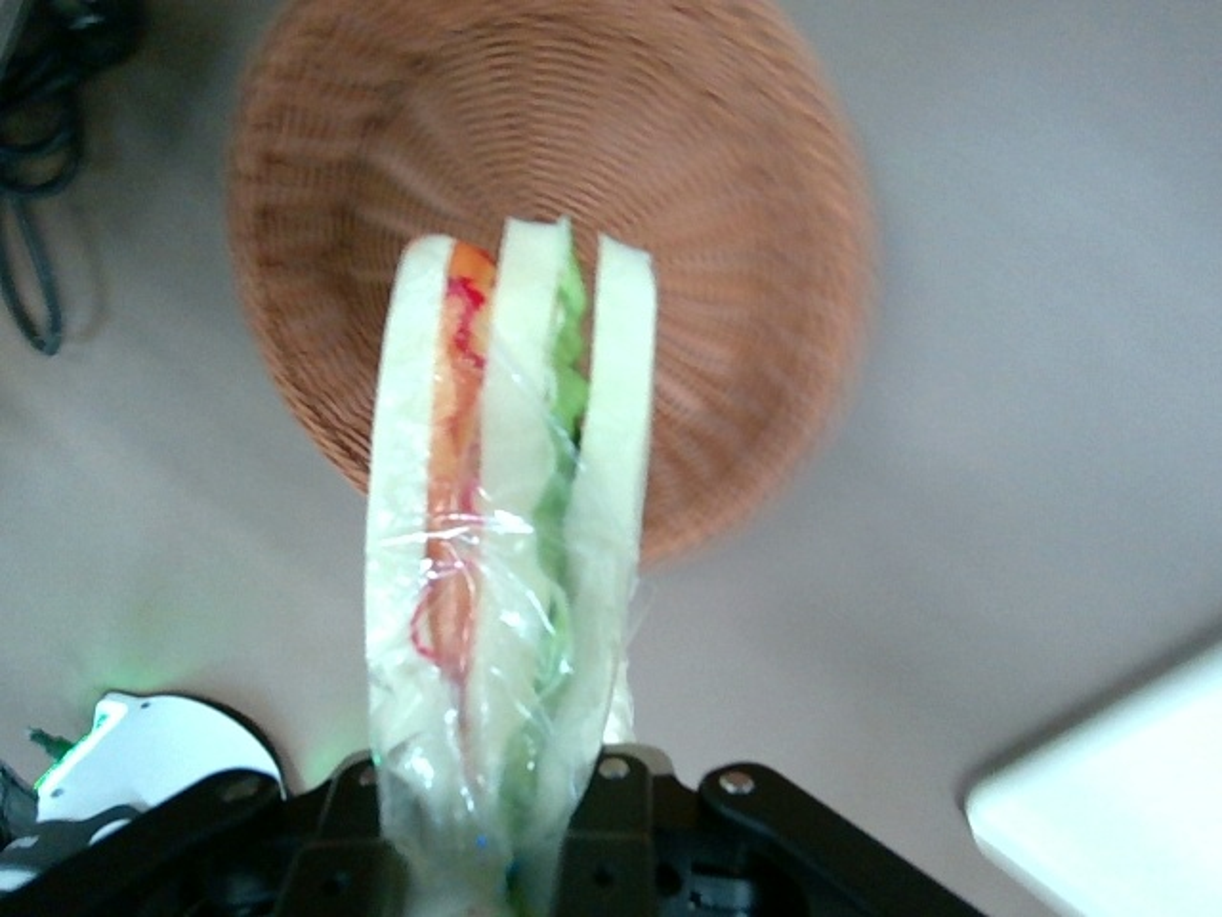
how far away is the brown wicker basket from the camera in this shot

32.6 cm

